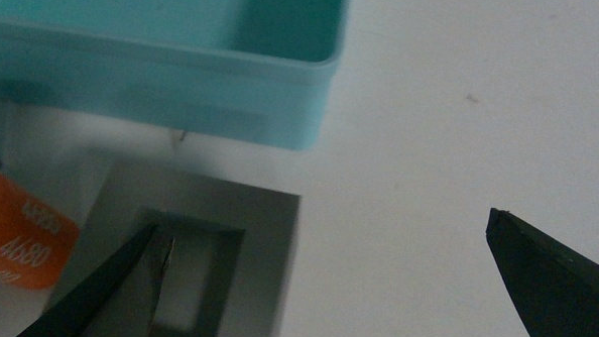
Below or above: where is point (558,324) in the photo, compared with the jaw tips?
below
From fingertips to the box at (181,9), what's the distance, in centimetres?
28.6
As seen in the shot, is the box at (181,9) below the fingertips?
no
